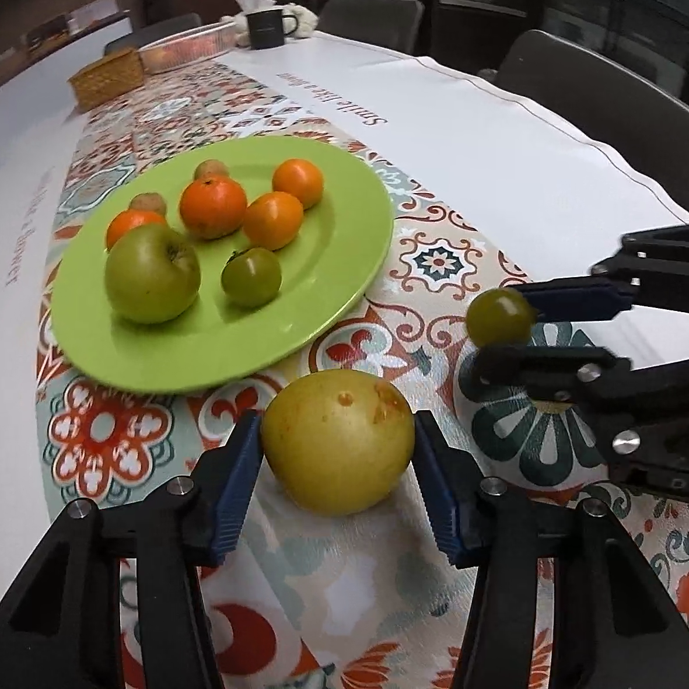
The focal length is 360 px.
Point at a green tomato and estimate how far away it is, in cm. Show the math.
Position in the image: (251, 279)
Endpoints: (221, 287), (280, 270)
Size in the image = sqrt((280 - 221)^2 + (287 - 270)^2) = 61 px
Physical size: about 2.9 cm
Depth = focal length * physical size / size in the image = 360 * 2.9 / 61 = 17.1 cm
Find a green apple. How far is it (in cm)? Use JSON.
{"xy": [153, 269], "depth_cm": 14.2}
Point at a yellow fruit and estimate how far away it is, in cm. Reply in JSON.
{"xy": [338, 432], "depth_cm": 9.5}
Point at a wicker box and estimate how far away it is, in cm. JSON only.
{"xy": [114, 74], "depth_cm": 50.2}
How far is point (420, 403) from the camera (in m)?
0.147
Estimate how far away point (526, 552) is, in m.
0.052
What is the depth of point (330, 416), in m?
0.097
